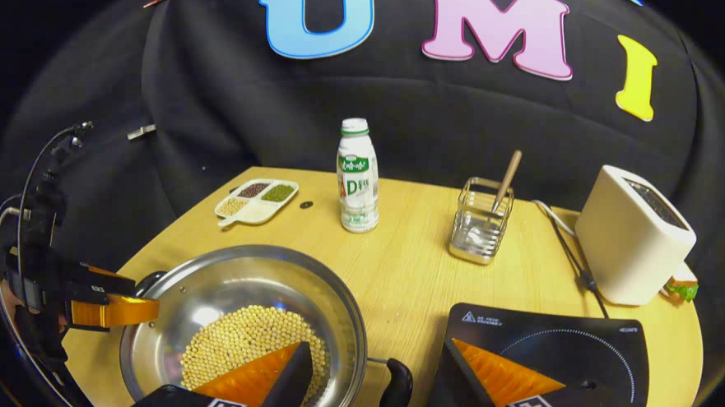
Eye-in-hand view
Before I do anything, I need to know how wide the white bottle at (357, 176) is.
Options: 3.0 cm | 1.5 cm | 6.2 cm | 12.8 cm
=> 6.2 cm
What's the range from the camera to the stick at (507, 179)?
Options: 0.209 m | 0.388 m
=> 0.388 m
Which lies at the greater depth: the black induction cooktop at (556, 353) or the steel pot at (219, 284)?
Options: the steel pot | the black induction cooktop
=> the steel pot
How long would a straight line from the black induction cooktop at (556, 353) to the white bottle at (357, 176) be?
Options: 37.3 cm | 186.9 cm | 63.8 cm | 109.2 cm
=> 37.3 cm
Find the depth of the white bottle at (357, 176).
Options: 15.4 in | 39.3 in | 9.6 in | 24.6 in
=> 15.4 in
